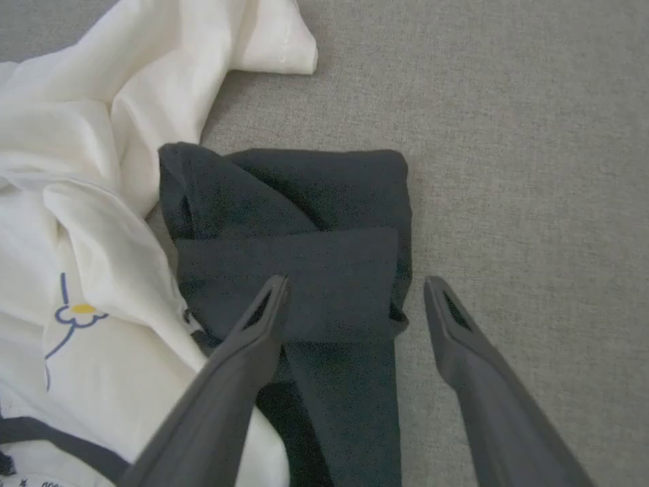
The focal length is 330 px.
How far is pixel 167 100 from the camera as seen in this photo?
191 mm

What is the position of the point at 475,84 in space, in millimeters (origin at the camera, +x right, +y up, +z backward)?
(94, 99, -199)

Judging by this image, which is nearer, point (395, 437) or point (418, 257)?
point (395, 437)

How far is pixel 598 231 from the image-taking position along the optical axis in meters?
0.166

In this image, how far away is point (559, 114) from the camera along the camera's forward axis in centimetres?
18.8

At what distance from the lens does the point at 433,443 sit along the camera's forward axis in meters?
0.154

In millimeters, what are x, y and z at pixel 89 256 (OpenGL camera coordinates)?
(-99, -6, -149)

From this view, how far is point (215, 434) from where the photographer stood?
0.208ft

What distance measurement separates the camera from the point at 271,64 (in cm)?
19.8

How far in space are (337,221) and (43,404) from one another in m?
0.176

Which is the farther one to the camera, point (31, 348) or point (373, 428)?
point (31, 348)

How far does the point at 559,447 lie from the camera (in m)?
0.054

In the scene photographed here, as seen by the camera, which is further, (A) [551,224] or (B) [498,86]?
(B) [498,86]

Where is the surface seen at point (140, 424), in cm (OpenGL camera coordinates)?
(-7.1, -7.0, -13.4)

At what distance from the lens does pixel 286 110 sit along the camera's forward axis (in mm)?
205

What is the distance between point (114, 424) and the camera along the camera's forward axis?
135mm

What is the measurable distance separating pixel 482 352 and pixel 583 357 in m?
0.124

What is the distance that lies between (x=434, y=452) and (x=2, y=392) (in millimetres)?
227

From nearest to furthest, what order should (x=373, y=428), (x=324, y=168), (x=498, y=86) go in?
1. (x=373, y=428)
2. (x=324, y=168)
3. (x=498, y=86)

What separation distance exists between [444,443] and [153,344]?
0.458 feet

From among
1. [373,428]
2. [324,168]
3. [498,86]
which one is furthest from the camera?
[498,86]

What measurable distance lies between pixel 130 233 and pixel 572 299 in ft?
0.714

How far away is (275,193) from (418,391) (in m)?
0.119
